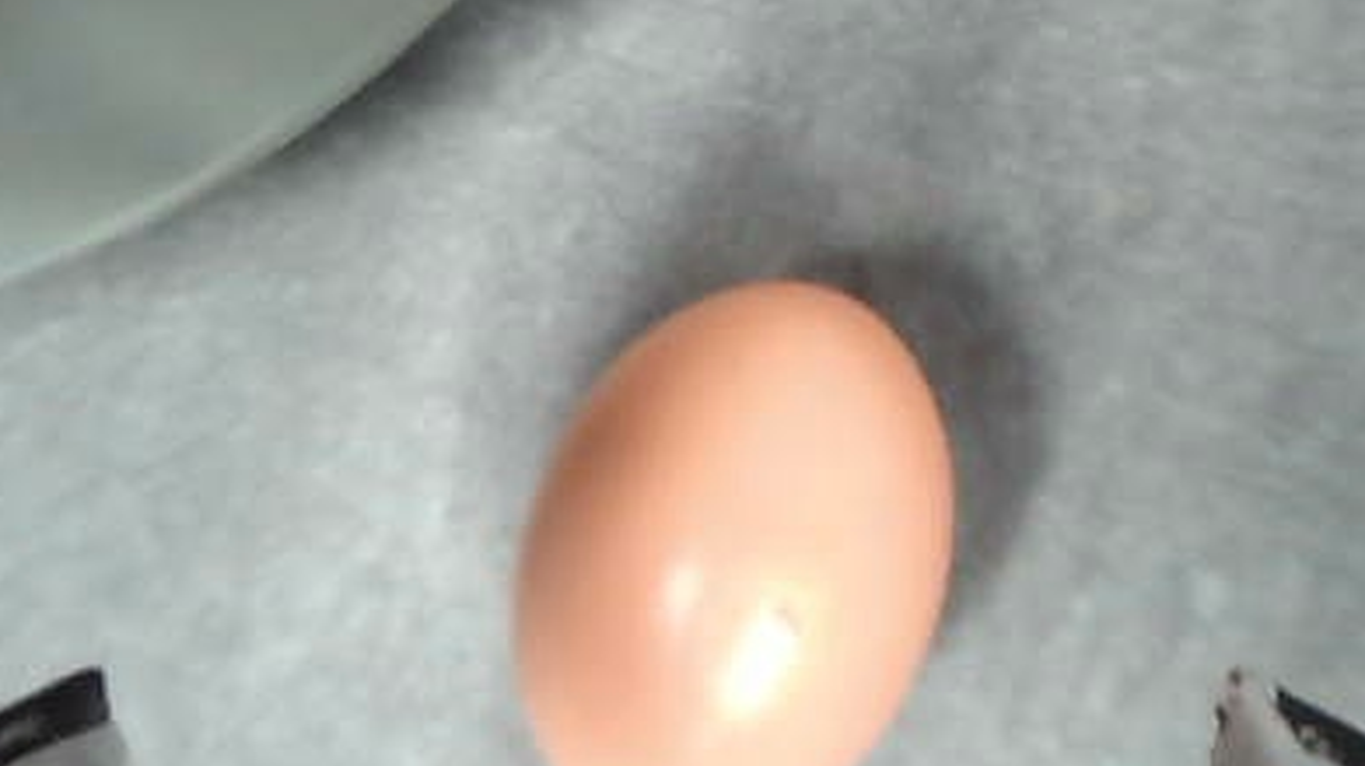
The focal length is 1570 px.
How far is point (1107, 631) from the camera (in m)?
0.180
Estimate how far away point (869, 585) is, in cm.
15.1
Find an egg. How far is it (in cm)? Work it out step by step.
Pixel: (736, 550)
Endpoints: (536, 499), (931, 631)
Apparent size = √((931 − 536)² + (631 − 499)²) = 416 px
Real size ≈ 4.2 cm
Distance from the camera = focal length × real size / apparent size = 1570 × 4.2 / 416 = 15.9 cm
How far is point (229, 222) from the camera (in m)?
0.197
